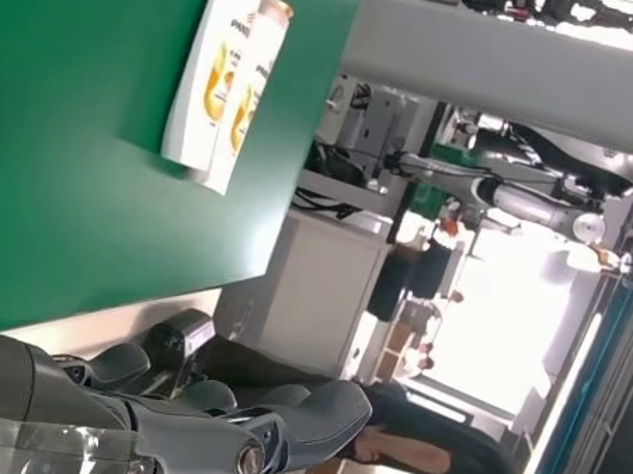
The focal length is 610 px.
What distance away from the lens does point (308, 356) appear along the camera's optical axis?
2.468 metres

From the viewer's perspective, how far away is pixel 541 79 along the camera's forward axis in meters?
1.506

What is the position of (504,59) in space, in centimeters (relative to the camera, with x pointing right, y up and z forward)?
(44.6, 42.9, 152.9)

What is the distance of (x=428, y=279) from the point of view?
99.23 inches

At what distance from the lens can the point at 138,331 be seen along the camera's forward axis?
0.590 metres

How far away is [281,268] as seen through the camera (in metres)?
2.463

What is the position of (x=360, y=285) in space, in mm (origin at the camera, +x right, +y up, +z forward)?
(161, -189, 2418)

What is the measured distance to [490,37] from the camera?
5.054 ft

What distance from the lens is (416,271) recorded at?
2492 millimetres

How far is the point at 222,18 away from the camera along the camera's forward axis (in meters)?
0.461

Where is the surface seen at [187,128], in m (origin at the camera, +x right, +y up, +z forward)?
(-0.101, 0.085, 0.460)

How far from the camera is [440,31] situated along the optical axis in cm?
157.4
